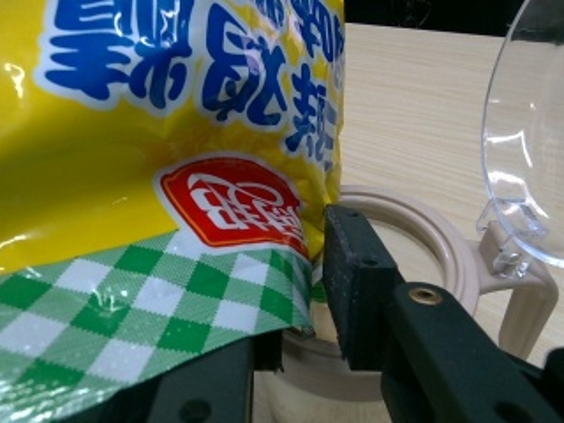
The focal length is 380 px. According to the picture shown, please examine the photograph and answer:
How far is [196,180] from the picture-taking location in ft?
0.242

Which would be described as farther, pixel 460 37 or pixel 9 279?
pixel 460 37

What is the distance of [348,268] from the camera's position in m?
0.077

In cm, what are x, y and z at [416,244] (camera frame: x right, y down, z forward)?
(4.8, 1.2, 13.8)

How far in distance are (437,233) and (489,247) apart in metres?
0.016

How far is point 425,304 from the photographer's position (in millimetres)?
68

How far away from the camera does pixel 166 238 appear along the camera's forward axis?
0.068m

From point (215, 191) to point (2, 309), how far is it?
0.039 m

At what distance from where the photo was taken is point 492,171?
0.122 m

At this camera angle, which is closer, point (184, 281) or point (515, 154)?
point (184, 281)

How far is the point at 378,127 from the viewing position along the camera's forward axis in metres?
0.364

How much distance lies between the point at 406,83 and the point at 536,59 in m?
0.330

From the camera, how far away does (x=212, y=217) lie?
72 millimetres

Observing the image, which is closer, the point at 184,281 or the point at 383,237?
the point at 184,281

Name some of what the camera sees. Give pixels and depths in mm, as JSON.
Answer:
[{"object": "lidded cup", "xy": [425, 256], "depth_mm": 135}]

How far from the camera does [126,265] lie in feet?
0.207

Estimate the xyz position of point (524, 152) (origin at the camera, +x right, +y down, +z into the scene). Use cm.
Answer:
(7.4, -1.8, 12.0)

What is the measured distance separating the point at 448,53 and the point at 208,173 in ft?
1.609
